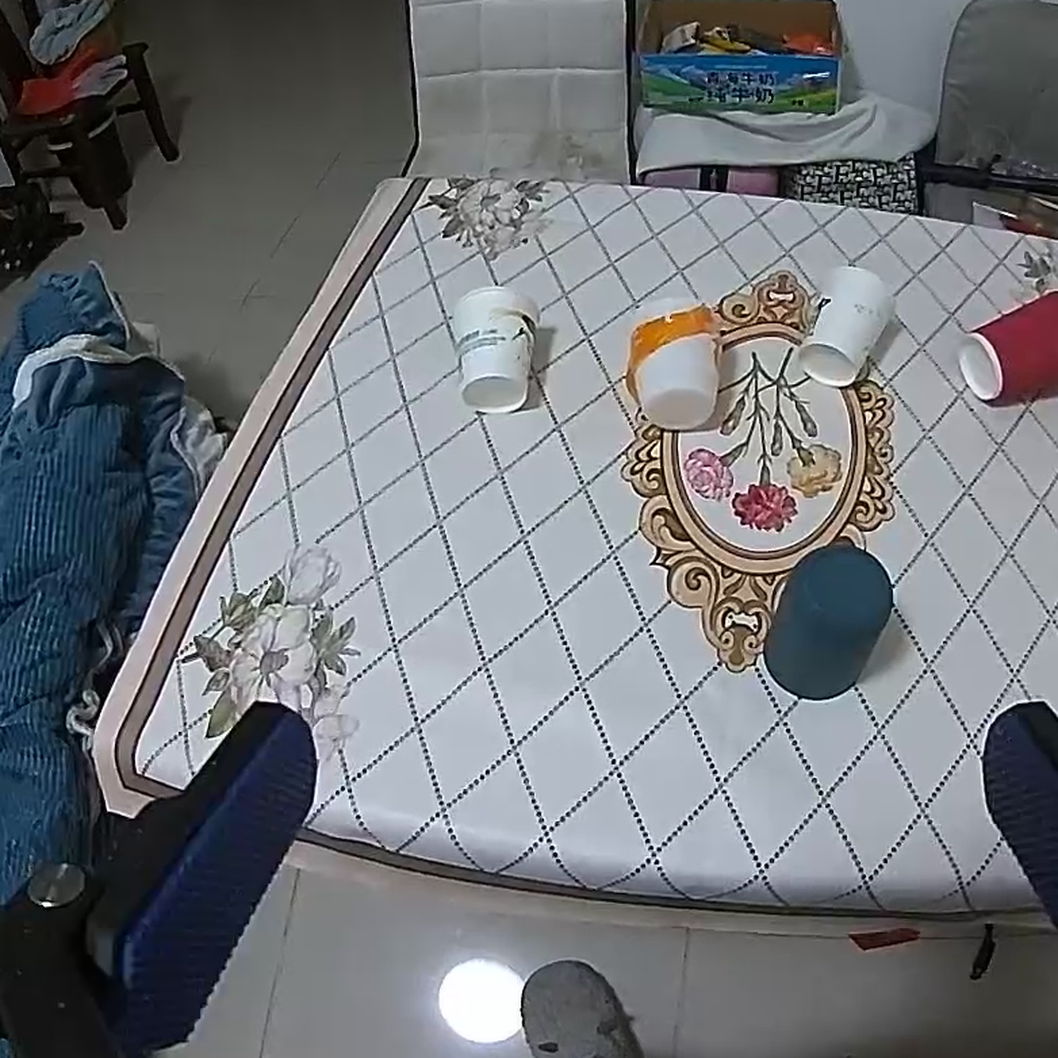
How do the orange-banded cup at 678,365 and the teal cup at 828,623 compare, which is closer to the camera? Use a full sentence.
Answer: Between the teal cup at 828,623 and the orange-banded cup at 678,365, the nearer to the camera turns out to be the teal cup.
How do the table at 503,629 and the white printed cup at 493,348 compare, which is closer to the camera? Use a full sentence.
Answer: Between the white printed cup at 493,348 and the table at 503,629, the nearer to the camera turns out to be the table.
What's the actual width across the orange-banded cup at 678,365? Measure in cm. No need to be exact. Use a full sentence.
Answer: The real width of the orange-banded cup at 678,365 is roughly 7 centimetres.
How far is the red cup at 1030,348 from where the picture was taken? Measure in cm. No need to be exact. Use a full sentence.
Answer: The red cup at 1030,348 sits 67 centimetres from the camera.
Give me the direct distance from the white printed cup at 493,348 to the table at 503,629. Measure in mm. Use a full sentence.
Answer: The estimated distance from the table at 503,629 to the white printed cup at 493,348 is 231 millimetres.
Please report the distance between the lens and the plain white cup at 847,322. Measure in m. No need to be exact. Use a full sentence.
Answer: The plain white cup at 847,322 sits 0.69 metres from the camera.
